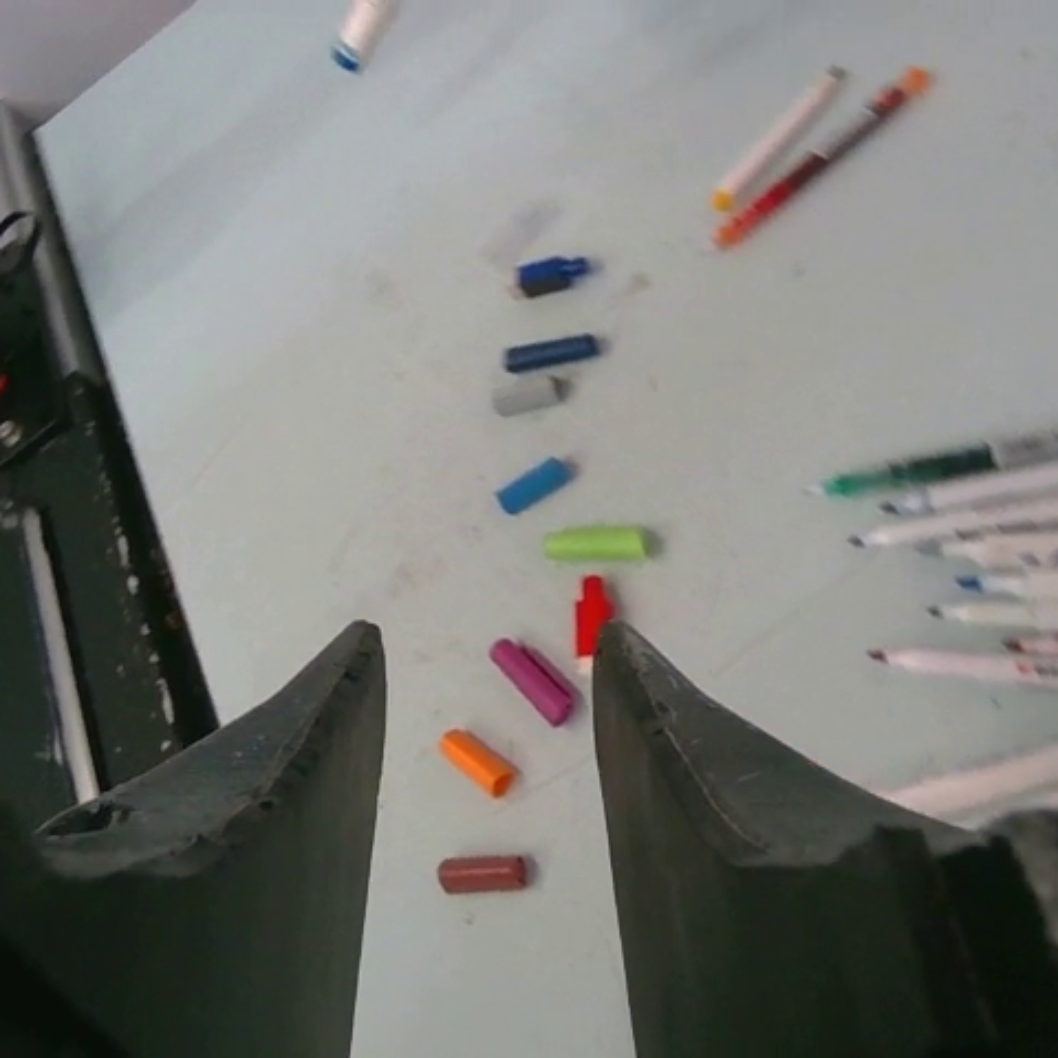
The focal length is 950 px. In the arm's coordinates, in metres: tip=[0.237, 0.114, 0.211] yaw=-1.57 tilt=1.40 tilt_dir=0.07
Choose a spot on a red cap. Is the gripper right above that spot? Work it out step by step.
Red cap: pixel (589, 600)
Going straight down, the gripper lands at: (737, 857)
Offset right in the image ≈ -0.042 m
Offset up in the image ≈ 0.096 m
Image right, in the arm's axes = (cos(yaw), sin(yaw)) = (cos(-1.57), sin(-1.57)) = (0.001, -1.000)
Image up, in the arm's axes = (-sin(yaw), cos(yaw)) = (1.000, 0.001)
Move = offset right × image right + offset up × image up = -0.042 × (0.001, -1.000) + 0.096 × (1.000, 0.001) = (0.096, 0.042) m
Goal = tip + move = (0.237, 0.114) + (0.096, 0.042) = (0.333, 0.156) m
Length of the move = √(0.096² + 0.042²) = 0.105 m
Lined up (within 0.02 m)? 0.105 ≥ 0.02, so no
